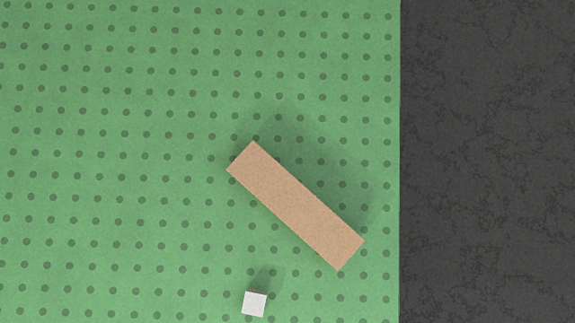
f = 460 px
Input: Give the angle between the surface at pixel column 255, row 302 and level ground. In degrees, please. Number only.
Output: 0
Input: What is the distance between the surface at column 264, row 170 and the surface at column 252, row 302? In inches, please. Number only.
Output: 8
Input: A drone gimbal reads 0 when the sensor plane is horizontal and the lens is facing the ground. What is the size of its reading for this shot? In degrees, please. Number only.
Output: 7
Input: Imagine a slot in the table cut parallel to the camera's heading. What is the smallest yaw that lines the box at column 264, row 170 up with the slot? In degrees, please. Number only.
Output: 49
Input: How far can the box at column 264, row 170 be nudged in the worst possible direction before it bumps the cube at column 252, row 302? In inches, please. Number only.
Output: 4
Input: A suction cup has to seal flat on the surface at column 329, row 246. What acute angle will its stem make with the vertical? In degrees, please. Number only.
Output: 0
